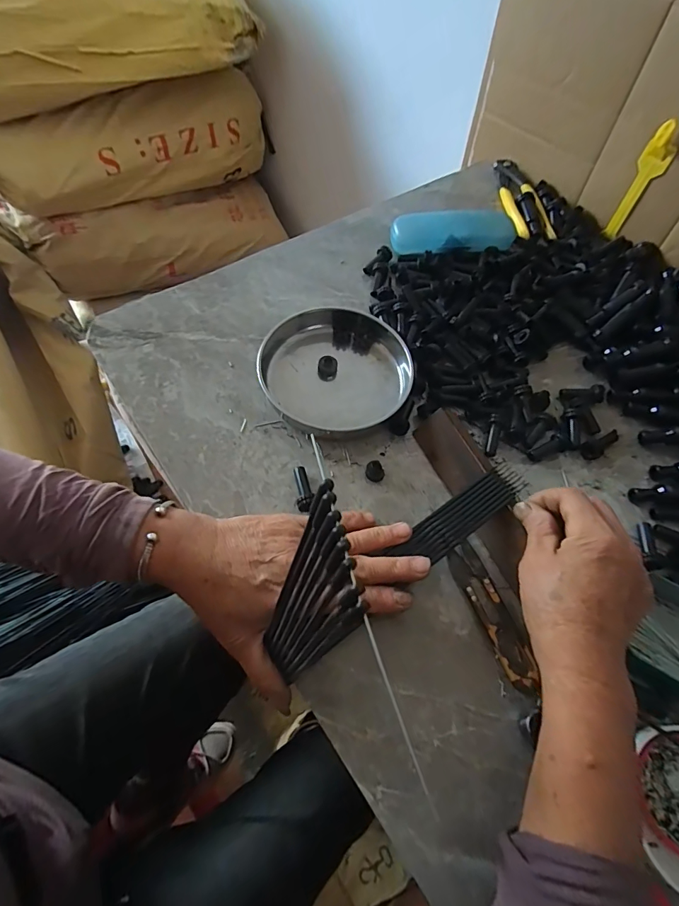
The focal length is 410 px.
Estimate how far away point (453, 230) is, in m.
0.47
